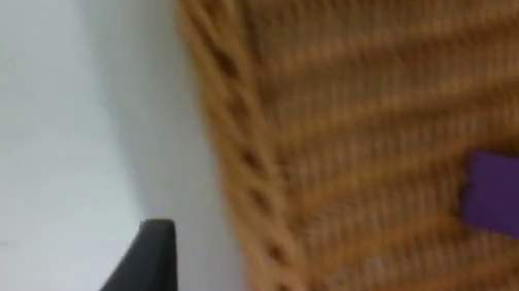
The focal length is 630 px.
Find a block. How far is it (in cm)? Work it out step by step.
Position in the image: (490, 193)
Endpoints: (490, 152), (490, 230)
Size in the image = 230 - 152 = 78 px
Physical size ≈ 3.1 cm
Depth = focal length × physical size / size in the image = 630 × 3.1 / 78 = 25.0 cm
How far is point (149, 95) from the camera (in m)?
0.23
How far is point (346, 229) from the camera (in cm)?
24.4
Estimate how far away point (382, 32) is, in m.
0.24
